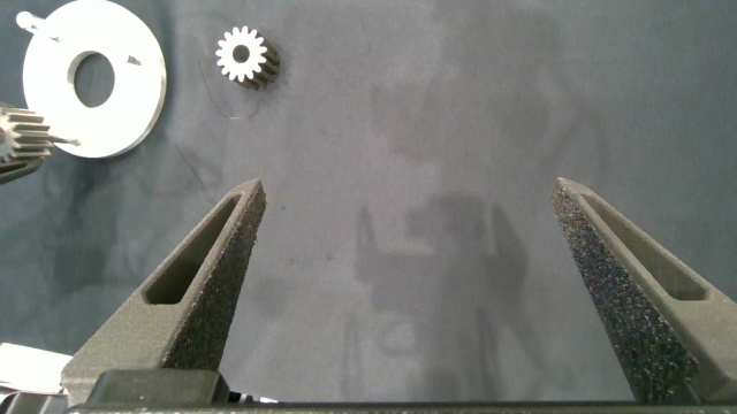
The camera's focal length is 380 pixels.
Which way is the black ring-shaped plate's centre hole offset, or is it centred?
the plate is silvery white, not black; hole looks roughly centred

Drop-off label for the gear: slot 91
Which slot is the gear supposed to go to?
slot 91

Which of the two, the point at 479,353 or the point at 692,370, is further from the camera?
point at 479,353

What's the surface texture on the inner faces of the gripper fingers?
The inner faces look rough and grainy, with a dark speckled finish.

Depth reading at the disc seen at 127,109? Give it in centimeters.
32.2

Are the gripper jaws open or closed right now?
open, nothing between them

